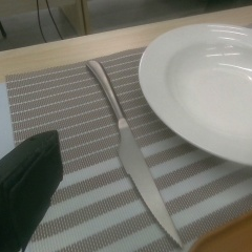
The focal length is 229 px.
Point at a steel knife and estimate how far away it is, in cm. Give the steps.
Location: (134, 158)
Opposite edges: (119, 160), (140, 151)
Size in the image = √((140 − 119)² + (160 − 151)²) = 23 px
Real size ≈ 2.2 cm
Depth = focal length × real size / size in the image = 229 × 2.2 / 23 = 21.9 cm
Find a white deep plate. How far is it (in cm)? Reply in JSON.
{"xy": [241, 89], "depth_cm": 27.1}
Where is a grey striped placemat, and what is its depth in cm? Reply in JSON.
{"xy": [71, 142], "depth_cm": 22.0}
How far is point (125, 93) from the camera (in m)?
0.266
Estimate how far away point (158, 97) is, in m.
0.222
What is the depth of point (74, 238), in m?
0.169
